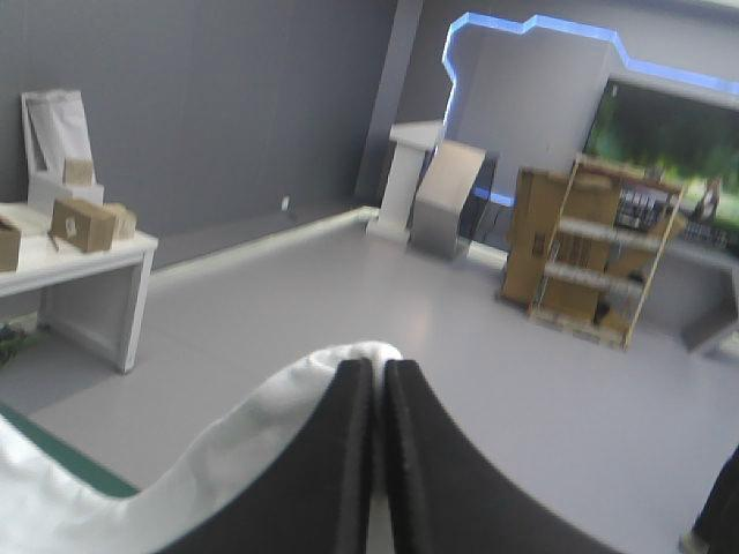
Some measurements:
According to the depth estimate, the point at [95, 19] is 284 centimeters from the camera.
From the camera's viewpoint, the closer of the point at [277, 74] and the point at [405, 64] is the point at [277, 74].
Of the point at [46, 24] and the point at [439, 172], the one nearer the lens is the point at [46, 24].
